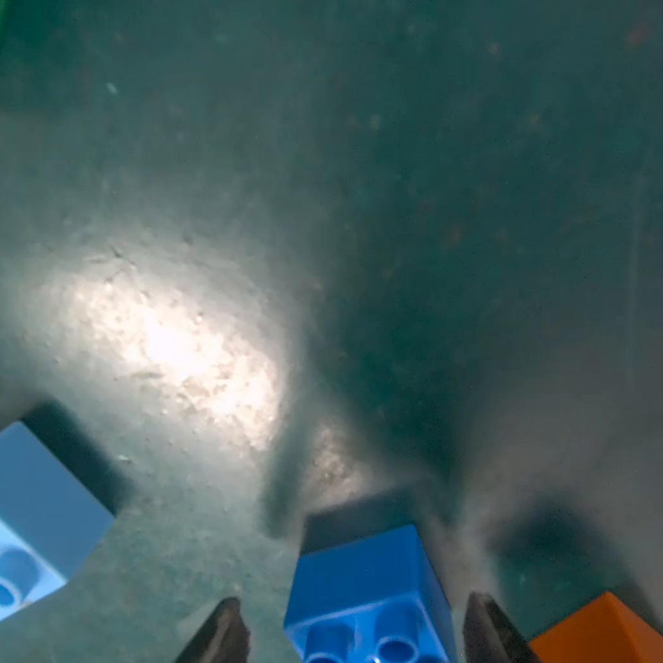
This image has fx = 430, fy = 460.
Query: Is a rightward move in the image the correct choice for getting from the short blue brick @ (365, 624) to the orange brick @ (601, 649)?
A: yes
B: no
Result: A
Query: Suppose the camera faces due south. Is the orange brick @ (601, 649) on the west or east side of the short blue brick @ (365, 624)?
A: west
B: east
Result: A
